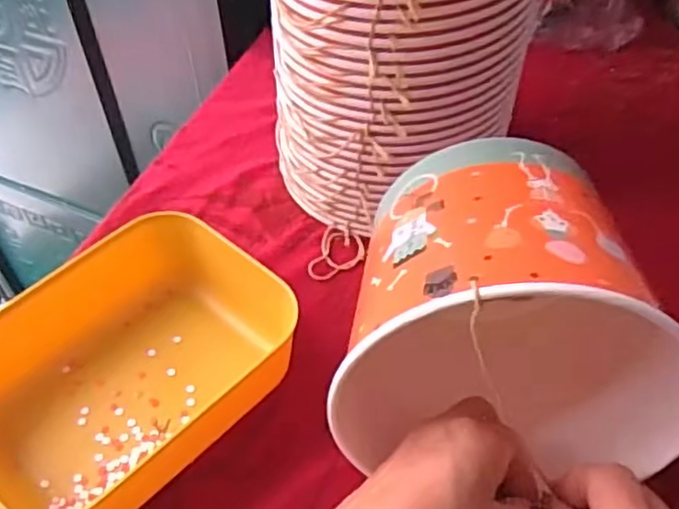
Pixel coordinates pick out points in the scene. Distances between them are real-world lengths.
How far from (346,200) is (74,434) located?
236 mm

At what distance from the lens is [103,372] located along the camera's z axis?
0.418 metres

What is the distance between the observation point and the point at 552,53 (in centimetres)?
64.4

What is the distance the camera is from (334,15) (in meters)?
0.383

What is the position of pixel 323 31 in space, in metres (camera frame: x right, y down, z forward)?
(-0.010, -0.124, 0.397)

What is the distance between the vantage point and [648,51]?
63.7 centimetres

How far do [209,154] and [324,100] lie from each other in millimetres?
169

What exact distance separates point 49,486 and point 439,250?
0.257 metres

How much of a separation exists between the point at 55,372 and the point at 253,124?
275 mm

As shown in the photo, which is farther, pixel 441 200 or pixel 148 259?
pixel 148 259

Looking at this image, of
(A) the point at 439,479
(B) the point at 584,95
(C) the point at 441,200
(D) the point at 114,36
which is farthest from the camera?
(D) the point at 114,36

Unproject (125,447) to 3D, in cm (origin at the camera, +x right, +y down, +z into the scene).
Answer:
(-12.7, 11.4, 38.2)

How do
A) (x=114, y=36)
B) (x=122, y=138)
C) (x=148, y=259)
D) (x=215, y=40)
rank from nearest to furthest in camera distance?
(x=148, y=259), (x=215, y=40), (x=114, y=36), (x=122, y=138)

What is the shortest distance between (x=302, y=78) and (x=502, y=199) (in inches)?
7.02

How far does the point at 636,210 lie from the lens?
1.716 ft

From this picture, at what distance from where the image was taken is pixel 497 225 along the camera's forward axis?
0.298 metres

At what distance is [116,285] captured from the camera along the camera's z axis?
0.438 metres

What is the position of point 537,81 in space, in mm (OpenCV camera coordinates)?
(170, -147, 618)

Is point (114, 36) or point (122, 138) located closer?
point (114, 36)

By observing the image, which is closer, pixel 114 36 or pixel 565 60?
pixel 565 60

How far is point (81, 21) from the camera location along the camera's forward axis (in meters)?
0.770

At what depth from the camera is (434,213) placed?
0.327m

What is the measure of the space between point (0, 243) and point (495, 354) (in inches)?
49.16
